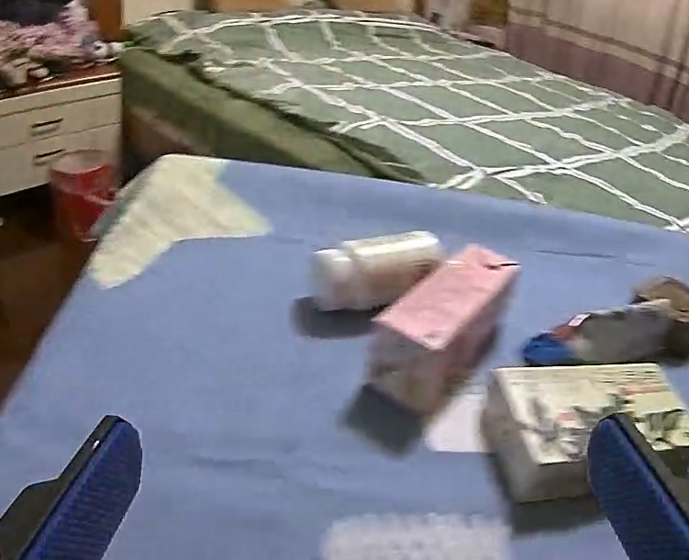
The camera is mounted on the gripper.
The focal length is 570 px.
In this image, the depth of the red bucket seen at [83, 194] is roughly 1760 mm.
Depth-wise, of the blue-covered table seen at [198, 475] and the white bottle seen at [377, 268], the nearer is the blue-covered table.
The dark wrapper seen at [623, 330] lies at roughly 364 mm from the camera.
The green checked cover seen at [454, 96] sits 1749 mm from the camera.
